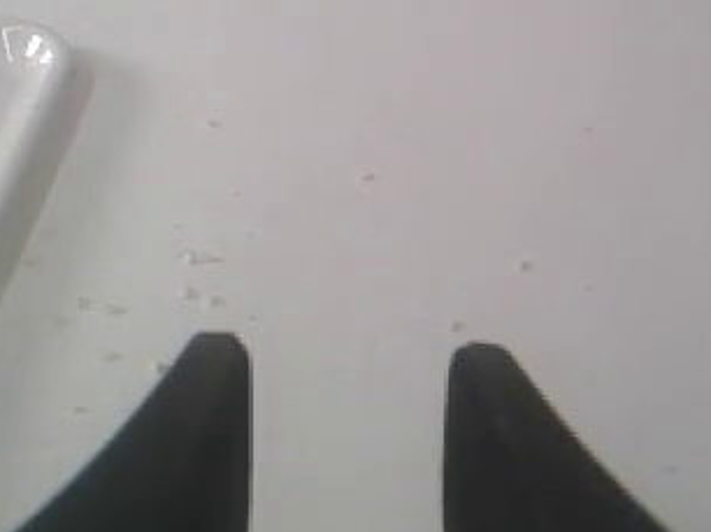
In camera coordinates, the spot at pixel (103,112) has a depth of forty-two centimetres.
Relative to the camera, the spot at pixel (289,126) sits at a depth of forty-two centimetres.
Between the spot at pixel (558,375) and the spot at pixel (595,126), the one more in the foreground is the spot at pixel (558,375).
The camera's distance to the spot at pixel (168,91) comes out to forty-three centimetres.
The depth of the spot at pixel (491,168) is forty centimetres.
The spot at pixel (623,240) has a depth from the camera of thirty-seven centimetres.
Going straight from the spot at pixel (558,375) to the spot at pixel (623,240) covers seven centimetres.
